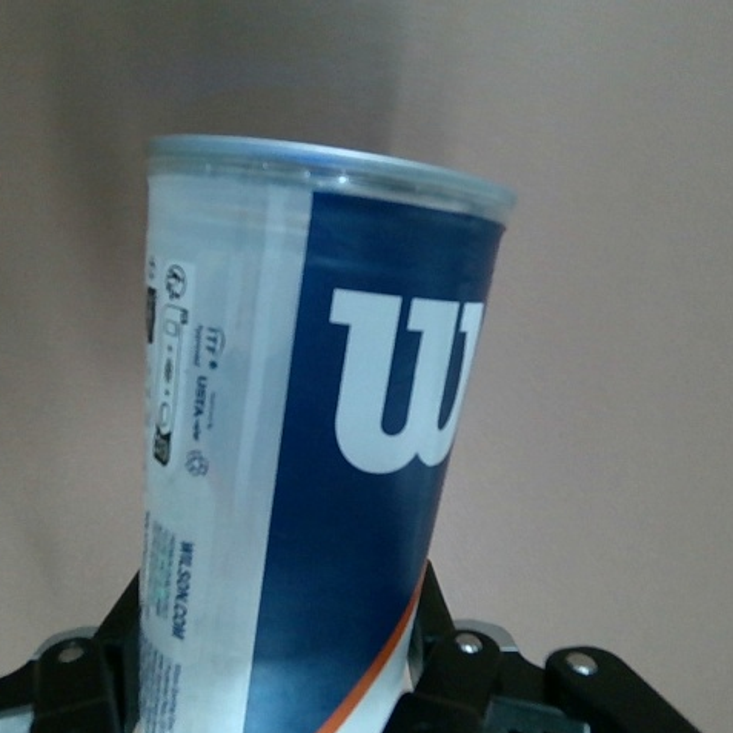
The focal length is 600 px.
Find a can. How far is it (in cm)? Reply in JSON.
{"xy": [318, 275], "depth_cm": 9.6}
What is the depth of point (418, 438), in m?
0.111
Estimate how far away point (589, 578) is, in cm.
25.4
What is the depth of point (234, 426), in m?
0.103
